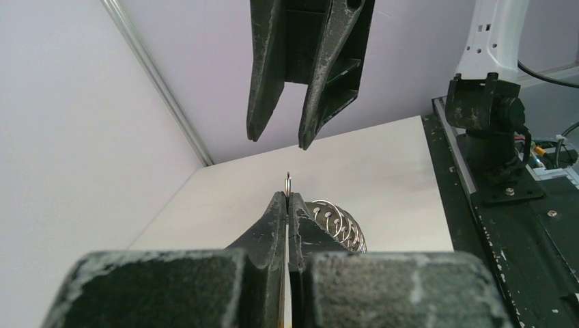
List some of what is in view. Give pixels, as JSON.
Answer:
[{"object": "coiled wire", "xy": [339, 224]}]

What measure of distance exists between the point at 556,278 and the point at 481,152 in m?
0.19

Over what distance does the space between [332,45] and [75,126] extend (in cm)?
70.5

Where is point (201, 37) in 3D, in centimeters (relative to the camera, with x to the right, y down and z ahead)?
(-24.5, -34.6, 79.0)

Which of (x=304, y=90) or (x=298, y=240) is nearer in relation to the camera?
(x=298, y=240)

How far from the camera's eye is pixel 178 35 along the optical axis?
802 mm

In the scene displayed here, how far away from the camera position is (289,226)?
4.02 inches

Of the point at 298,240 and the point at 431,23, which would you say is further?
the point at 431,23

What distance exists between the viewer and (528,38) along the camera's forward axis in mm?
617

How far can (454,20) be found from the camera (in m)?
0.63

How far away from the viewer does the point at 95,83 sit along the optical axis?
708 millimetres

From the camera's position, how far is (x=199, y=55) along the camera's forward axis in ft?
2.69

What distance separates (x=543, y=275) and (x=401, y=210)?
192 millimetres

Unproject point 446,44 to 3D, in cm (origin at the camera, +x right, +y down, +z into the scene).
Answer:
(35.1, -27.5, 66.1)

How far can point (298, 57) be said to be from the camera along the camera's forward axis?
0.20 meters

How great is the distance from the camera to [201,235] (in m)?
0.63

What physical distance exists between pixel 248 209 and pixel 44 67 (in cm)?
52.4

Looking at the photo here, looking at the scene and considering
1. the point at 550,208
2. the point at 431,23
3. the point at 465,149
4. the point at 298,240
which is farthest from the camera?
the point at 431,23
